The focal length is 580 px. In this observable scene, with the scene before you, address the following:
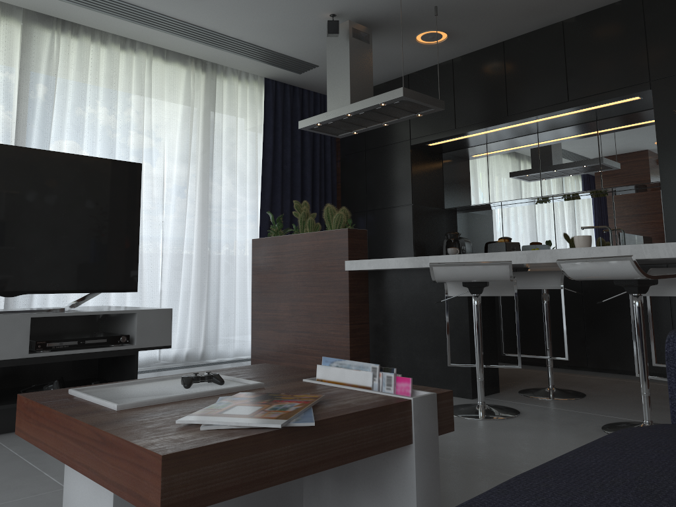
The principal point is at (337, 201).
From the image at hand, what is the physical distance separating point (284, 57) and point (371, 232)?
5.96 feet

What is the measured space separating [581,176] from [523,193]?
0.52 m

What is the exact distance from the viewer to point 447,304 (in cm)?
310

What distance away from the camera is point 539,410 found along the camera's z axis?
9.20 feet

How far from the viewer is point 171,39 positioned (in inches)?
181

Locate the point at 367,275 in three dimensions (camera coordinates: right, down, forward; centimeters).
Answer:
(19, 47, 372)

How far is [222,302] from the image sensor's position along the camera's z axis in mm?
5024

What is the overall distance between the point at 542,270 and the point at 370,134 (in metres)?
2.60

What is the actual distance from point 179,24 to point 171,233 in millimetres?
1651

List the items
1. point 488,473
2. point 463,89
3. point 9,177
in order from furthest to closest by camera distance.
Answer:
point 463,89 → point 9,177 → point 488,473

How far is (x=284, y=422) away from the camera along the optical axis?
111 cm

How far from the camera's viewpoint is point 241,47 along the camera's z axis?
478 cm

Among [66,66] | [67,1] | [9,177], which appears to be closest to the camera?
[9,177]

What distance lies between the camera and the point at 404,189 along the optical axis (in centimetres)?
534

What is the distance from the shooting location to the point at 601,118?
4.53 meters

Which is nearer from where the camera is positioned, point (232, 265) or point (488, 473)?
point (488, 473)

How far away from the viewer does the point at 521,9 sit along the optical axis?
418cm

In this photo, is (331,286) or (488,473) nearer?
(488,473)

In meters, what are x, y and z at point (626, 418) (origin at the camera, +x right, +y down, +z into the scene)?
(1.29, 0.98, 2.62)

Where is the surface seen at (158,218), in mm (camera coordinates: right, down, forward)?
(-1441, 134, 4672)

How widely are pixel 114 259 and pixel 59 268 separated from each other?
0.27 metres

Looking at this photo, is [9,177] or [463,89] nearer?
[9,177]

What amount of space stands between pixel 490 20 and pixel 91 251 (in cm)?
320
